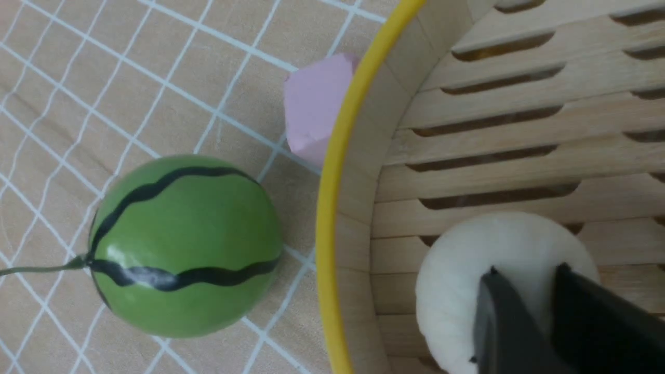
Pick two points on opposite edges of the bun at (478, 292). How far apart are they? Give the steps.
True size ≈ 4.7 cm
Endpoints: (418, 324), (579, 240)
Apparent size = √((579 − 418)² + (324 − 240)²) = 182 px
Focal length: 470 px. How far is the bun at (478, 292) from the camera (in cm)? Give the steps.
Depth = focal length × true size / apparent size = 470 × 4.7 / 182 = 12.1 cm
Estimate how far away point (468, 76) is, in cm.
18.7
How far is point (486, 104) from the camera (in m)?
0.182
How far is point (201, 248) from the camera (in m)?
0.182
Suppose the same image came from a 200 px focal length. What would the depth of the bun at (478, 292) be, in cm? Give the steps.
Depth = focal length × true size / apparent size = 200 × 4.7 / 182 = 5.2 cm
